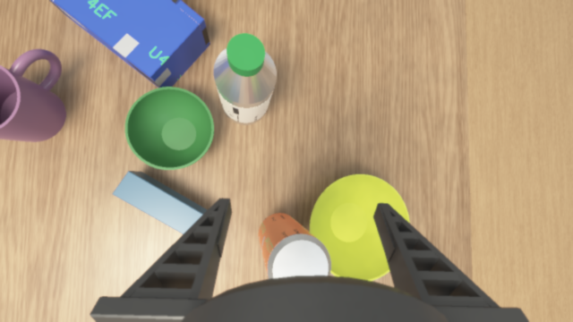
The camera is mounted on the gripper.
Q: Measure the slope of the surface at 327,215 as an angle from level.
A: approximately 41 degrees
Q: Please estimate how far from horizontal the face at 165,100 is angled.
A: approximately 59 degrees
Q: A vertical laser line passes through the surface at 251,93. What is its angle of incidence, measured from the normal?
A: approximately 59 degrees
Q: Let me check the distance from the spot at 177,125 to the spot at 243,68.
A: approximately 16 cm
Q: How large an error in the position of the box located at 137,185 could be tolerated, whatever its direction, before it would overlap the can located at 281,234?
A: approximately 6 cm
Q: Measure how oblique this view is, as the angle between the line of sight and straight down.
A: approximately 10 degrees
